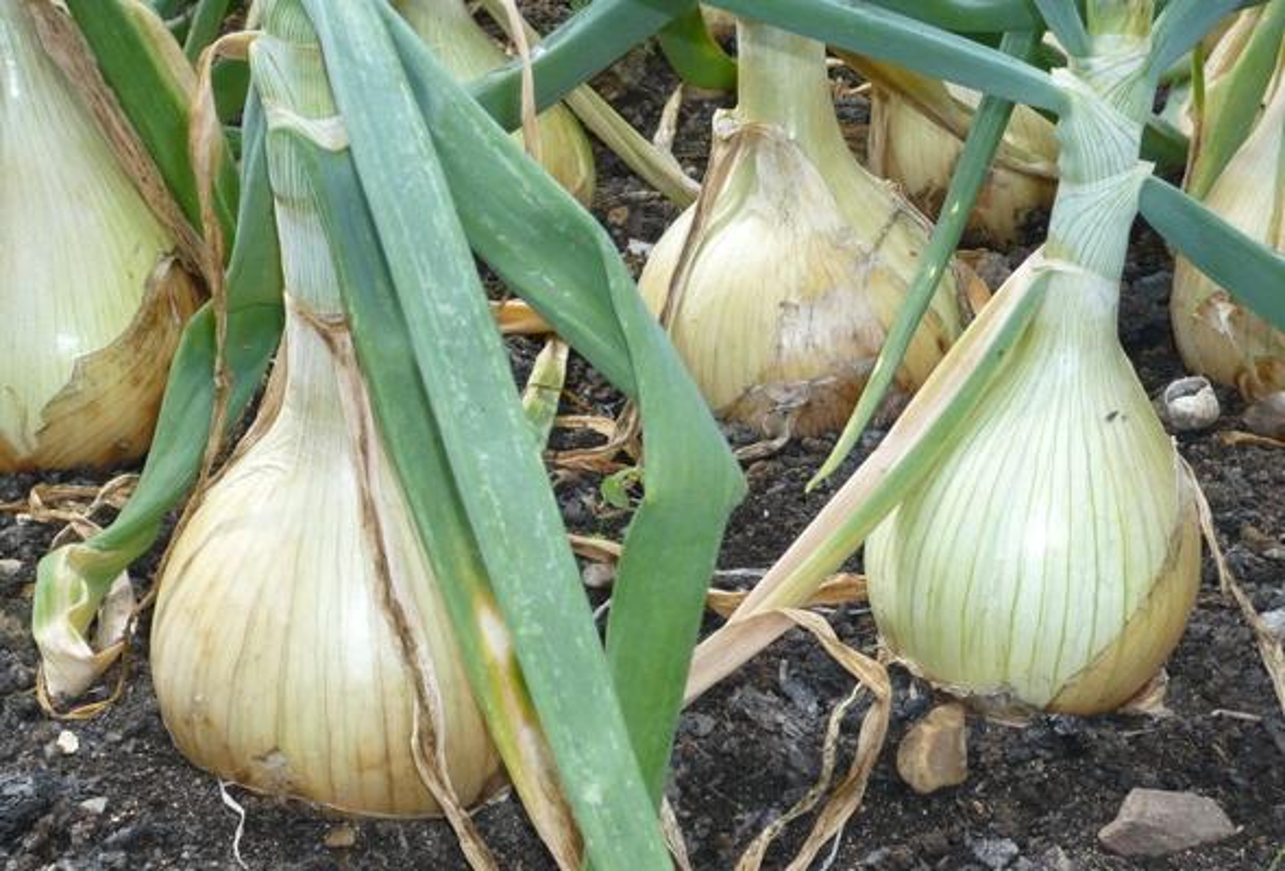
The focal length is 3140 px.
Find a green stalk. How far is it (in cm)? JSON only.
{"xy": [175, 425], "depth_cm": 87.7}
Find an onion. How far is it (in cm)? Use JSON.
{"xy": [314, 554], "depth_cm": 82.4}
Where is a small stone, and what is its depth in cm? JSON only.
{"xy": [1164, 824], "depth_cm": 84.6}
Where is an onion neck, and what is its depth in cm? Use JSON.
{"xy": [1100, 166], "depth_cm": 84.1}
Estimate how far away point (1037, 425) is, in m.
0.85
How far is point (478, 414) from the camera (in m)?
0.69
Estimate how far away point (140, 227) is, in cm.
98.4
